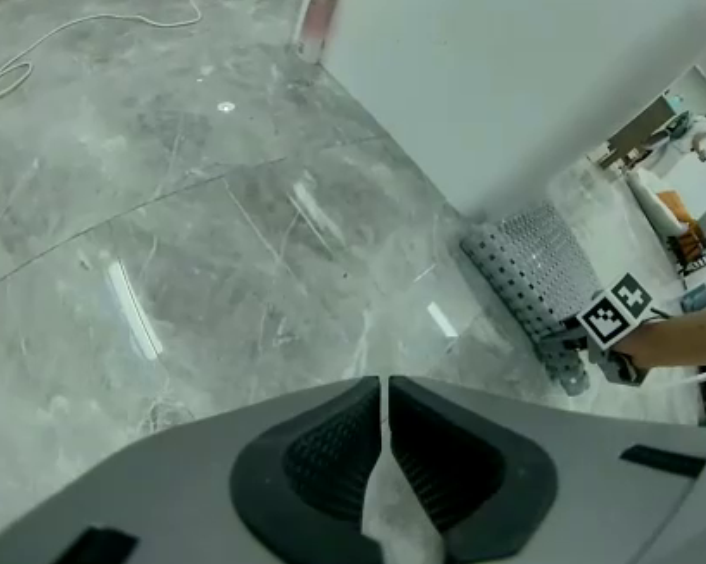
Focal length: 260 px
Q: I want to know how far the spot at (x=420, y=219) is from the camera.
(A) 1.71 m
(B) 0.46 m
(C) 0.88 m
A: B
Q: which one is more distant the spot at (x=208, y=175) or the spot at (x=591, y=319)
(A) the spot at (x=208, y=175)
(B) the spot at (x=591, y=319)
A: A
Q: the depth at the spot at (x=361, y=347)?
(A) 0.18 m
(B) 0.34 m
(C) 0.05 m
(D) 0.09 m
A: B
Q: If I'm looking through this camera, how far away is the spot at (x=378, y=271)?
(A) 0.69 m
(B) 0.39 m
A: B
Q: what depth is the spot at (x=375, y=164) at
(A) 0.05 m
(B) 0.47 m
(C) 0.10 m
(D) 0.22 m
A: B
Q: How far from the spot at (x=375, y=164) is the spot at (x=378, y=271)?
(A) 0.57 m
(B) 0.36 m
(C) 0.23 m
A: C
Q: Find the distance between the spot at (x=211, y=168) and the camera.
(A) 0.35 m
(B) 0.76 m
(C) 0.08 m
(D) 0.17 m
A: A
